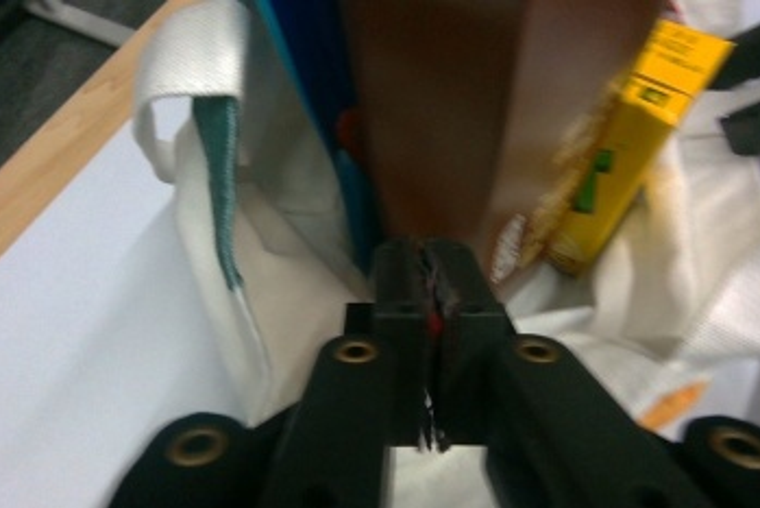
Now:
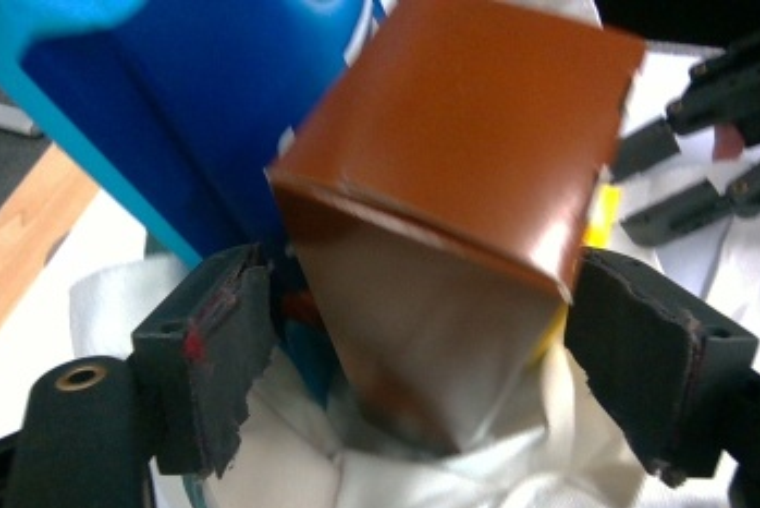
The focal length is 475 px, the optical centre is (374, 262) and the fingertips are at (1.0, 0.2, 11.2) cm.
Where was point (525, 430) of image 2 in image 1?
[568, 309]
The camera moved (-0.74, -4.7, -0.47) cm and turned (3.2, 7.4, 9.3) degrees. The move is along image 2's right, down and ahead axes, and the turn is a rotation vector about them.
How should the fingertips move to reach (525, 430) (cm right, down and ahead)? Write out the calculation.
In image 1: (568, 309)
Lens distortion: small
Without the rotation = (568, 309) rotated by (-3.2, -7.4, -9.3) degrees = (508, 307)
Parallax in y = 307 - 430 = -123 px
Pixels from centre = 307 - 262 = 45 px
Depth = (focal length * move down - pixels from centre * move ahead) / parallax = (475 * (-4.7) - 45 * (-0.47)) / (-123) = (-2232.5 - (-21.15)) / (-123) = -2211.35 / (-123) = 18.0 cm
Right of the camera = (x - centre x) * depth / focal length = (525 - 374) * 18.0 / 475 = 5.7 cm
Down from the camera = (y - centre y) * depth / focal length = (430 - 262) * 18.0 / 475 = 6.4 cm
Offset = (right, down, depth) - fingertips = (5.7, 6.4, 18.0) - (1.0, 0.2, 11.2) = (4.7, 6.2, 6.8) cm
Between the fingers? no
